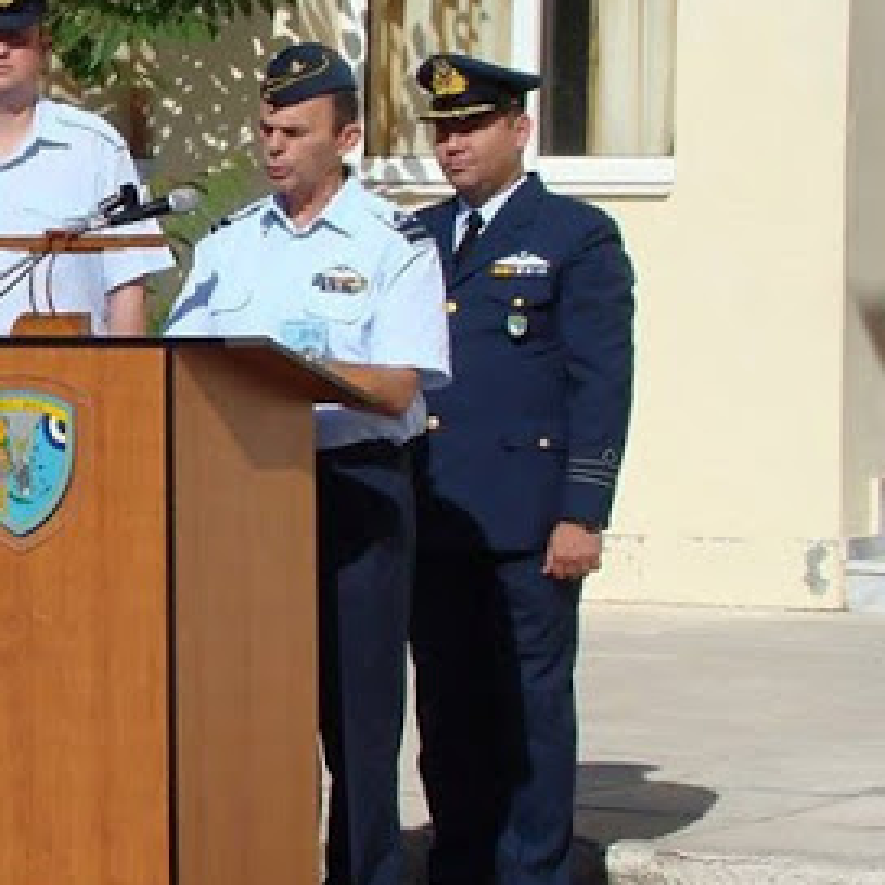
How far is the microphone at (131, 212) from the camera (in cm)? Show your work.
Edges: (81, 221), (201, 200)
Physical size across the line of sight ≈ 23.1 cm
Apparent size = √((201 − 81)² + (221 − 200)²) = 122 px
Focal length ≈ 4810 px
Depth = focal length × physical size / apparent size = 4810 × 23.1 / 122 = 910.7 cm
